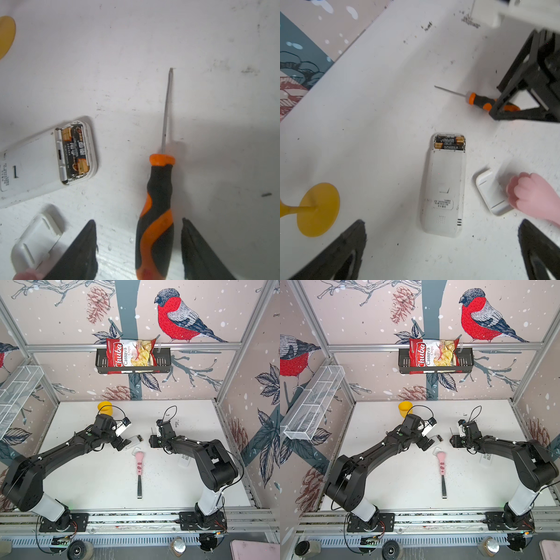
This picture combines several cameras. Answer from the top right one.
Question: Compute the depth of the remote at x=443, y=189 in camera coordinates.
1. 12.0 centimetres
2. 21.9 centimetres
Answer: 2

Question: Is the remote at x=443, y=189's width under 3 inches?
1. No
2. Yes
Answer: 2

